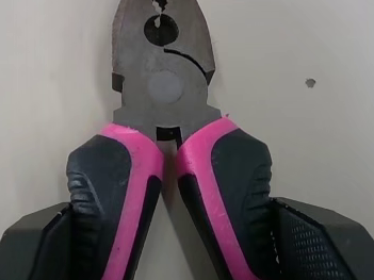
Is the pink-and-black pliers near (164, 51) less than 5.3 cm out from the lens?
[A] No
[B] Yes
A
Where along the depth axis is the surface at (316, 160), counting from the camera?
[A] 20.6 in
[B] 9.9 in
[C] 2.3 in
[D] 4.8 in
D
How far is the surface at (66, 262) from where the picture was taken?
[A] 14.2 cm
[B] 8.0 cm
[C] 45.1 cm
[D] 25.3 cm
B
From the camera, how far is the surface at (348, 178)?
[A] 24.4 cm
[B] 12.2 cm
B
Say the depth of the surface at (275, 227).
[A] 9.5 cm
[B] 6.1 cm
A
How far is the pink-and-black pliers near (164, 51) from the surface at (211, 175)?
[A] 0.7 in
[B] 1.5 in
B
